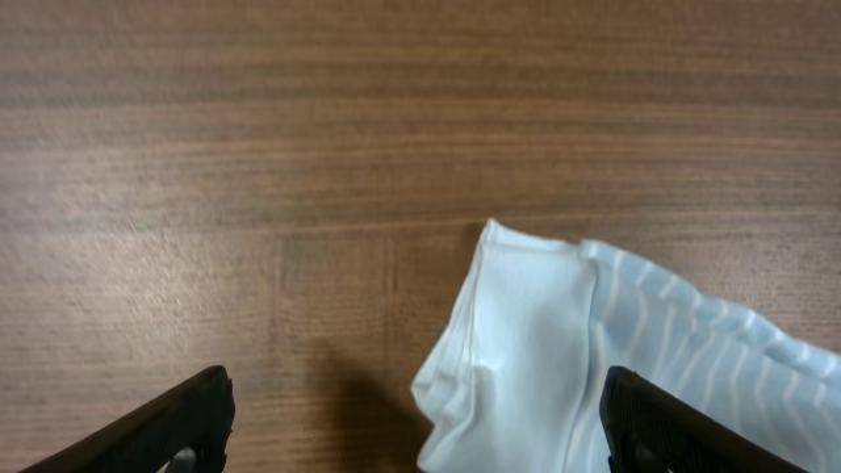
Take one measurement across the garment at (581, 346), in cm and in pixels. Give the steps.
True size ≈ 13.5 cm
Opposite edges: (435, 346), (815, 346)
Size in the image = 815 − 435 = 380 px
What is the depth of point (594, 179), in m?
0.15
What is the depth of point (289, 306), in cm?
13.6
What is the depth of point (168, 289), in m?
0.13
